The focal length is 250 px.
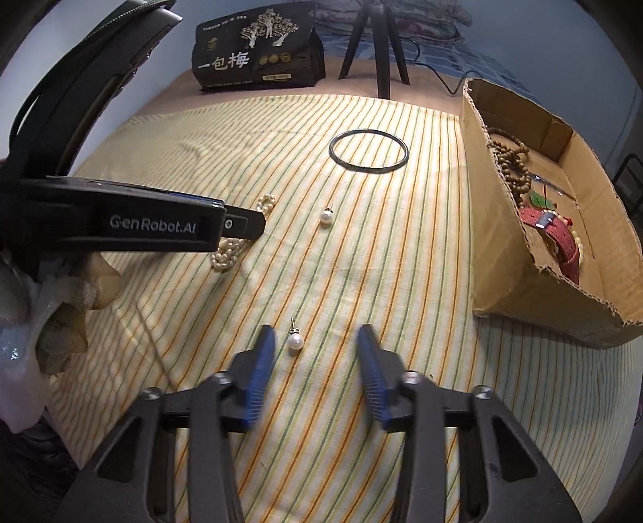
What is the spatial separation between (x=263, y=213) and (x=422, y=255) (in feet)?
0.366

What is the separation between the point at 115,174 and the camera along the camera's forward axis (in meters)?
0.241

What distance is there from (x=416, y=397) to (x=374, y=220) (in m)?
0.117

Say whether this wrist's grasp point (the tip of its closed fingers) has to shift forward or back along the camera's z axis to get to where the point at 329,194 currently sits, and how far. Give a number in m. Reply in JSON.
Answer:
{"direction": "forward", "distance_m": 0.044}

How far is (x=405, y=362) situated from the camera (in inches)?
4.52

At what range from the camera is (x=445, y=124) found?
0.222 m

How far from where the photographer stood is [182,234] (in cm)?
7.5

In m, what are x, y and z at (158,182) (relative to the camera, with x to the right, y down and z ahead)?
(-0.165, -0.090, 0.211)

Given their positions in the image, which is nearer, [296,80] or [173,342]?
[173,342]

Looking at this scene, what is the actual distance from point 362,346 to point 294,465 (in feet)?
0.234

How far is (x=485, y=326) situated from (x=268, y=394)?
0.128 m

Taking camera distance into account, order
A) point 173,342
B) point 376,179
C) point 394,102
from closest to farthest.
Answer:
point 173,342 < point 376,179 < point 394,102

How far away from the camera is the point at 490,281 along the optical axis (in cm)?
10.3

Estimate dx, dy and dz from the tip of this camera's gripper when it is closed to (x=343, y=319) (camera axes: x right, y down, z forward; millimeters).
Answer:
(13, -9, 1)

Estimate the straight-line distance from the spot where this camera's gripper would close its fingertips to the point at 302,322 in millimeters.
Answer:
11

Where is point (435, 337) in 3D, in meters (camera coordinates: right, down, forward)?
(0.065, 0.038, 0.119)

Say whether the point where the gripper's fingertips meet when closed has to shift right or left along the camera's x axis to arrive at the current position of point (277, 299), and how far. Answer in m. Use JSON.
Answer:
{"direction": "left", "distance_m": 0.023}

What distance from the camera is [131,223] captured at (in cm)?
6.1

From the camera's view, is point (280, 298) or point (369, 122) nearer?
point (280, 298)

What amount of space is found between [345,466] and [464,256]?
142 mm

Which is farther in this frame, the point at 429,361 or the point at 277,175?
the point at 277,175

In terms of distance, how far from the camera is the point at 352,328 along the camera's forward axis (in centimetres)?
12.7

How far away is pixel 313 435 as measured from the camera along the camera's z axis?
0.333ft

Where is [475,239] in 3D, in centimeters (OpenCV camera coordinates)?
(10.4, -1.9, 13.7)

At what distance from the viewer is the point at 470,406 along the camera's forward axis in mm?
63

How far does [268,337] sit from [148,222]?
7.3 centimetres

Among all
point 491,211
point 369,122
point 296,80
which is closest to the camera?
point 491,211
